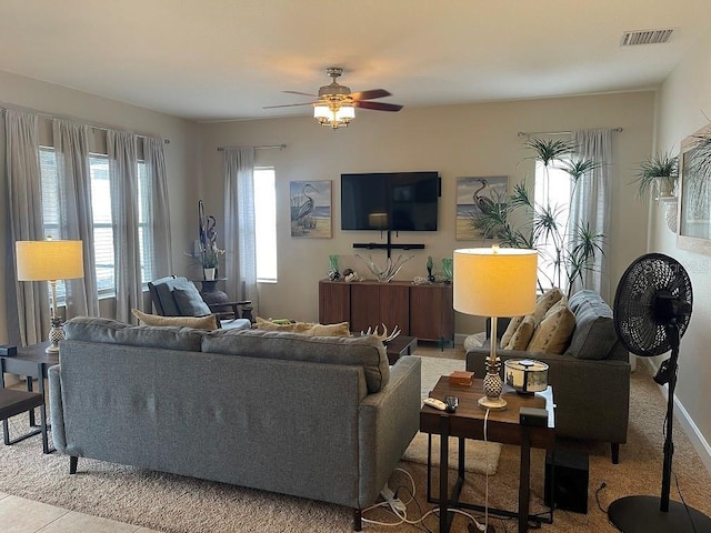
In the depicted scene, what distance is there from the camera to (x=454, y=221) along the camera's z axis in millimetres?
5980

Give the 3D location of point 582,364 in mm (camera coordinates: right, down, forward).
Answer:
(1316, 569, 3061)

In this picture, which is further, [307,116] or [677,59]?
[307,116]

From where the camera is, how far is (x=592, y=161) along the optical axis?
538 centimetres

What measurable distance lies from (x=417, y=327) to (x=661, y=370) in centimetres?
335

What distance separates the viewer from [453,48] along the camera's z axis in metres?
3.87

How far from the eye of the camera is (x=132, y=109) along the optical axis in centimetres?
581

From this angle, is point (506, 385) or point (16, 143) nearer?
point (506, 385)

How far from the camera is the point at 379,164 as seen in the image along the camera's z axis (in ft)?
20.4

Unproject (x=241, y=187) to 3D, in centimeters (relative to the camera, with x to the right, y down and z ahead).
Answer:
(-145, -101, 671)

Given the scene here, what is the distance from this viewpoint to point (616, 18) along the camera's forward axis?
10.8ft

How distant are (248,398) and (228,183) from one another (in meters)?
4.67

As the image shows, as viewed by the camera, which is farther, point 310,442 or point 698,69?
point 698,69

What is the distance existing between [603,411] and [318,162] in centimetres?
444

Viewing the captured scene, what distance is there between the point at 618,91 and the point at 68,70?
16.8 feet

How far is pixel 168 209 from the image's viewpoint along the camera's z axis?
6.29 metres

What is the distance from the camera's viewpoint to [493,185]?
19.0 ft

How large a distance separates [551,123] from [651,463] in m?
3.66

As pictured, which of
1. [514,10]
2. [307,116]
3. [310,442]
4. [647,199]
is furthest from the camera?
[307,116]

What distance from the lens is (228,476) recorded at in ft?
8.52

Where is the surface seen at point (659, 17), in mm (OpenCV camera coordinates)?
(1893, -1554, 3293)

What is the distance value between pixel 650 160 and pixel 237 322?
14.4 feet

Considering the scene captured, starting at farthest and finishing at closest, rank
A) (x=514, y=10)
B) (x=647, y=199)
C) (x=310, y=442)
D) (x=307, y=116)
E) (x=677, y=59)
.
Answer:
(x=307, y=116)
(x=647, y=199)
(x=677, y=59)
(x=514, y=10)
(x=310, y=442)
